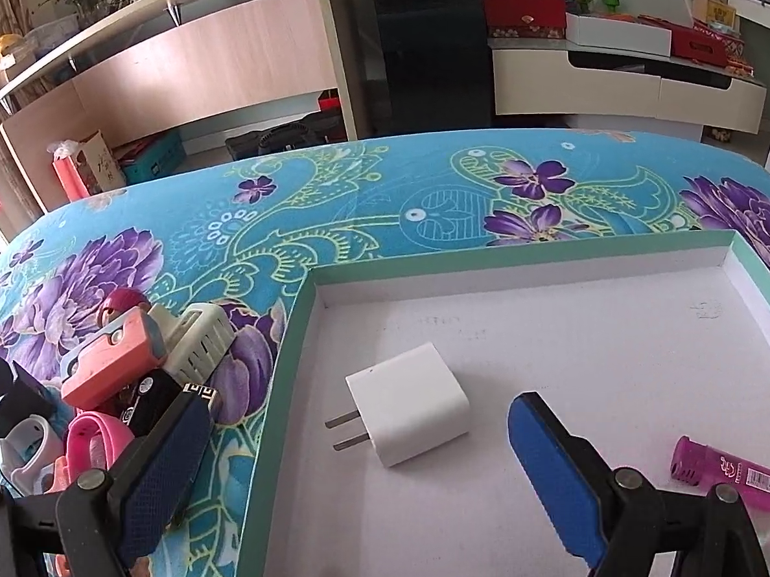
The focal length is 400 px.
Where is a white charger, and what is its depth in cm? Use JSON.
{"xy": [410, 402], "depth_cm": 15.5}
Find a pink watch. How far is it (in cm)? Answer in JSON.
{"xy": [96, 440], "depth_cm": 17.4}
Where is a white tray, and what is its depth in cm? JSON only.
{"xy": [292, 360], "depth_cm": 19.1}
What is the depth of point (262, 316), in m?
0.25
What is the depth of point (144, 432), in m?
0.17
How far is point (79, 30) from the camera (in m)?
1.10
